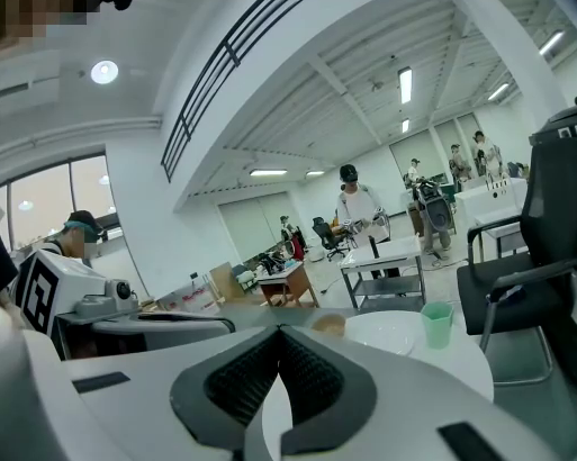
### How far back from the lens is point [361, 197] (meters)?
1.75m

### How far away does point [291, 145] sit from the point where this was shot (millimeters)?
3602mm

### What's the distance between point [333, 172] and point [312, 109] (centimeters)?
322cm

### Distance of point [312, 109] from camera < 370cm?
Yes

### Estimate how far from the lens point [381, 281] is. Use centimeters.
158cm

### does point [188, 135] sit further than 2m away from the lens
Yes

